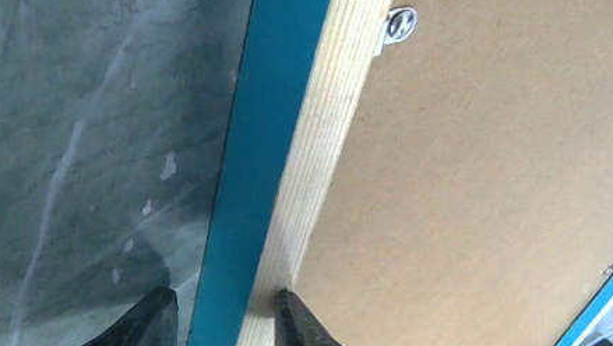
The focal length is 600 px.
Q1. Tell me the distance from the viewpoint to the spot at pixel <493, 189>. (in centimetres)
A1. 21.3 centimetres.

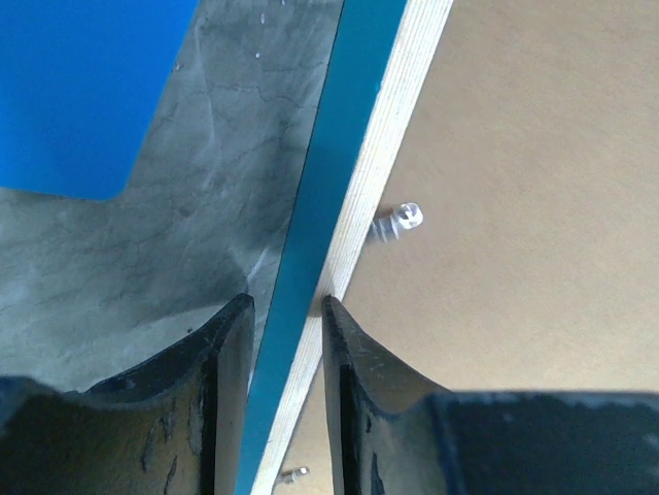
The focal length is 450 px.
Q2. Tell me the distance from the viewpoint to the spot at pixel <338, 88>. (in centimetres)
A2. 11.8 centimetres.

